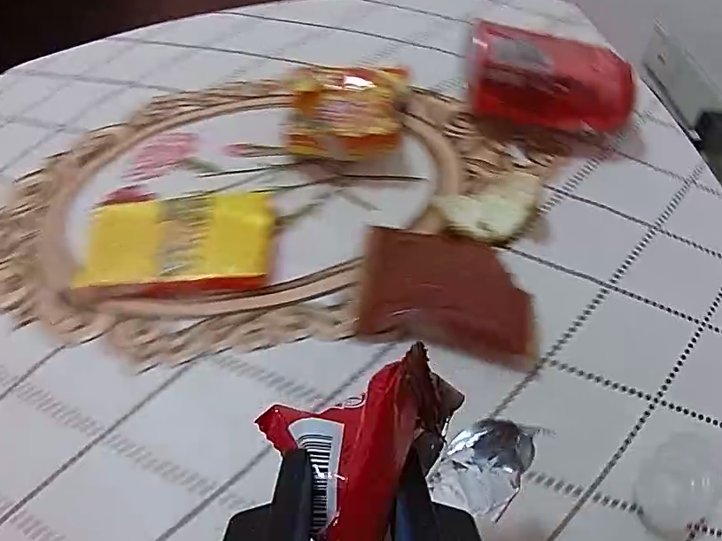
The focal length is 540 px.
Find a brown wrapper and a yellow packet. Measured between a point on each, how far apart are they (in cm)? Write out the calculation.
Brown wrapper: pixel (445, 297), depth ≈ 25.2 cm
Yellow packet: pixel (179, 252), depth ≈ 27.1 cm
Gap in the image plane ≈ 13.5 cm
Depth gap = 27.1 - 25.2 = 1.9 cm
Total distance = √(gap in the image plane² + depth gap²) = √(13.5² + 1.9²) = 13.6 cm
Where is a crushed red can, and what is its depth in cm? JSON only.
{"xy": [551, 84], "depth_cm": 28.8}
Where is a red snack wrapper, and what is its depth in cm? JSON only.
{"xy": [365, 474], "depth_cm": 10.7}
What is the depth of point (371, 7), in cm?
41.1
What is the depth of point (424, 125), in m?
0.333
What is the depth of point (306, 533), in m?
0.090
